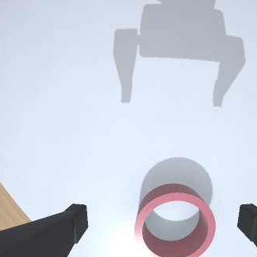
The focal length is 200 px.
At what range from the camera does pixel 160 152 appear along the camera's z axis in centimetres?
25.1

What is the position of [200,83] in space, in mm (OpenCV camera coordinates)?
(94, -63, 250)

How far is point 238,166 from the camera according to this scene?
0.235 meters

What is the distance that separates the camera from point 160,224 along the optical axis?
244mm

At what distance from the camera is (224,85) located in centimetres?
24.5

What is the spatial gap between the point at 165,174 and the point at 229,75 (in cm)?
16.3

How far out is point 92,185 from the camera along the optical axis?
0.259 metres

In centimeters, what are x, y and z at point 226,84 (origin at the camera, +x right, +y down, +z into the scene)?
(13.2, -6.3, 24.5)

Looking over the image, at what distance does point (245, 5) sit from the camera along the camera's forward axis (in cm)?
24.8

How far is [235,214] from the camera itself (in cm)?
23.1

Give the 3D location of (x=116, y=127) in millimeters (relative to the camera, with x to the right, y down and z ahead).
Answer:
(-15, -1, 260)

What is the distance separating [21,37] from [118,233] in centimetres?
35.8

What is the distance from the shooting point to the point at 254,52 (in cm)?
24.2

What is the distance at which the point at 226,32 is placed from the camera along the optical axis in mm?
249
